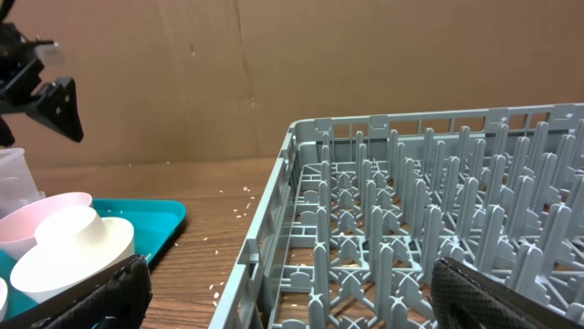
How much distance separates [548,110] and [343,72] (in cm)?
31.7

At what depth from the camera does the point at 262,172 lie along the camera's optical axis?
23.17 inches

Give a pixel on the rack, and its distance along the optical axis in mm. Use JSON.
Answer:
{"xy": [411, 219], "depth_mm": 343}

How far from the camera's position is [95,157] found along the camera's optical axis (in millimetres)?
694

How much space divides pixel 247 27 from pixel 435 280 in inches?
21.34

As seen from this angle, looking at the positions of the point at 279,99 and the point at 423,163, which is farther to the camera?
the point at 279,99

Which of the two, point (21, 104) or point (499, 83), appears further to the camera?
point (499, 83)

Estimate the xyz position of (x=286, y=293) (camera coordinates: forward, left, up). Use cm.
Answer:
(30.9, 0.2, -13.6)

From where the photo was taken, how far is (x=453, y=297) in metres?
0.083

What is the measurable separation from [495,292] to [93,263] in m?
0.361

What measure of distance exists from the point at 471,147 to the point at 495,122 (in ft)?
0.164

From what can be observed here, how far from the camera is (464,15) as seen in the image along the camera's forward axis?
0.498 metres

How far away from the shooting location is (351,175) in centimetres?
48.7

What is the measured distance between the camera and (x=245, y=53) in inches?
21.99

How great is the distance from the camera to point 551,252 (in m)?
0.272

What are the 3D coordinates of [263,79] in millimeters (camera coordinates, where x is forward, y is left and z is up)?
(576, 51, 164)

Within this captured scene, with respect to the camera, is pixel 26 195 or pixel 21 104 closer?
pixel 21 104

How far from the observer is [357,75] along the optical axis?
556 millimetres
